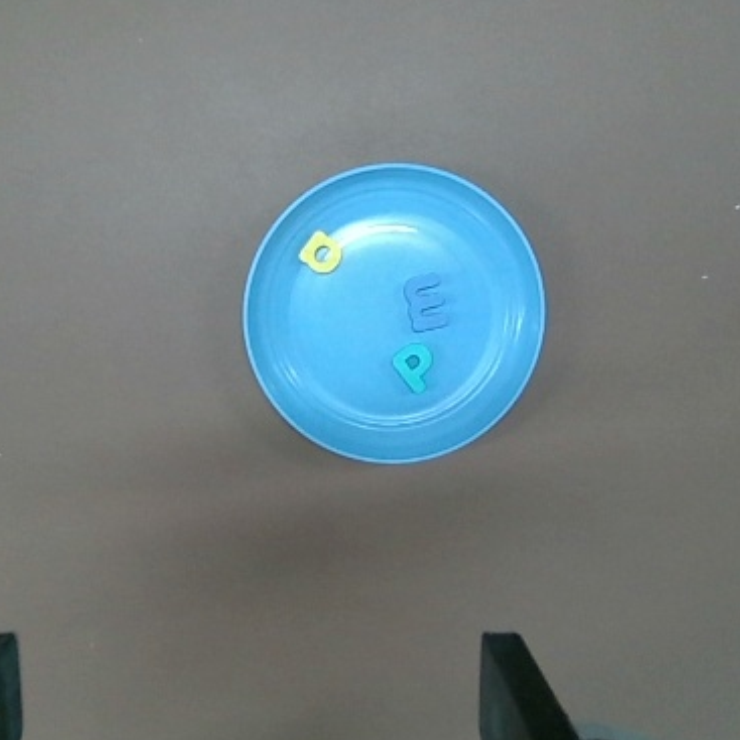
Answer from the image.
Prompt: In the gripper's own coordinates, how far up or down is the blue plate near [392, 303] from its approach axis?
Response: up 6.4 centimetres

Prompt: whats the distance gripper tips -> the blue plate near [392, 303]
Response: 38.3 centimetres

